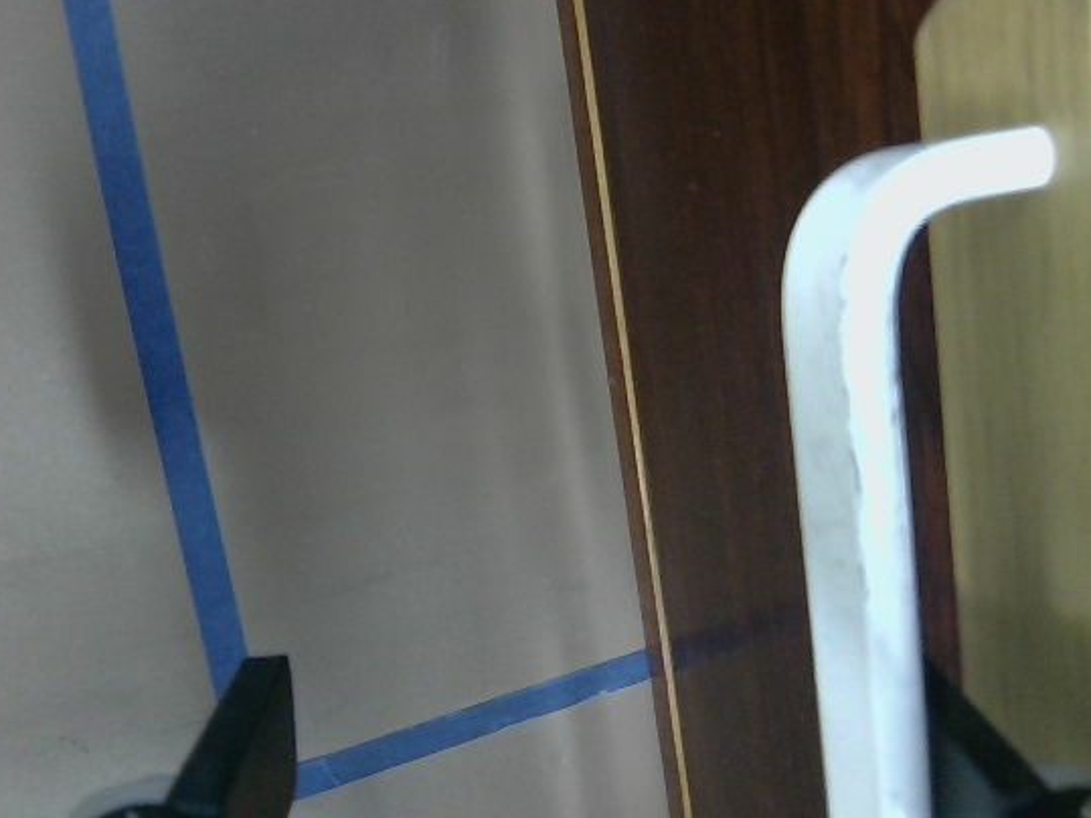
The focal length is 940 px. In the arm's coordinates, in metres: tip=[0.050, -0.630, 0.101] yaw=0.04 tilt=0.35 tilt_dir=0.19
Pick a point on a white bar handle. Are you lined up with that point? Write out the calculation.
White bar handle: at (847, 452)
Where the gripper would land: (418, 523)
Error right in the image ~ 0.020 m
Error up in the image ~ 0.044 m
Image right, in the arm's axes = (cos(yaw), sin(yaw)) = (cos(0.04), sin(0.04)) = (0.999, 0.040)
Image up, in the arm's axes = (-sin(yaw), cos(yaw)) = (-0.040, 0.999)
Move = error right * image right + error up * image up = 0.020 * (0.999, 0.040) + 0.044 * (-0.040, 0.999) = (0.018, 0.045) m
Target = tip + move = (0.050, -0.630) + (0.018, 0.045) = (0.068, -0.585) m
Distance to move = sqrt(0.018**2 + 0.045**2) = 0.048 m
Lined up (within 0.02 m)? 0.048 >= 0.02, so no
